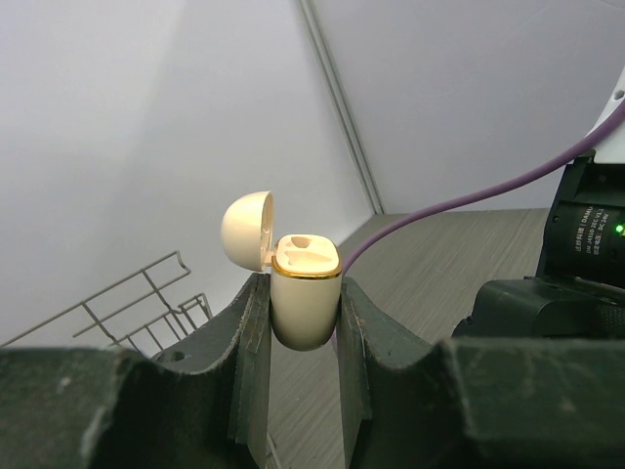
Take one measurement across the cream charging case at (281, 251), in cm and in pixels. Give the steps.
Real span ≈ 5.1 cm
Edge pixels: (248, 196), (331, 333)
Span in the image = √((331 − 248)² + (333 − 196)²) = 160 px
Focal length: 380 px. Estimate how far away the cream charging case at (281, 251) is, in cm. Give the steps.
Distance = focal length × real span ÷ span in the image = 380 × 5.1 ÷ 160 = 12.1 cm
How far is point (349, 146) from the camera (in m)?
1.052
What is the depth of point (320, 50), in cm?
95.7
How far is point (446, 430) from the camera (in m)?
0.037
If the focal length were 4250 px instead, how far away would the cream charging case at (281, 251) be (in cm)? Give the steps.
Distance = focal length × real span ÷ span in the image = 4250 × 5.1 ÷ 160 = 135.5 cm
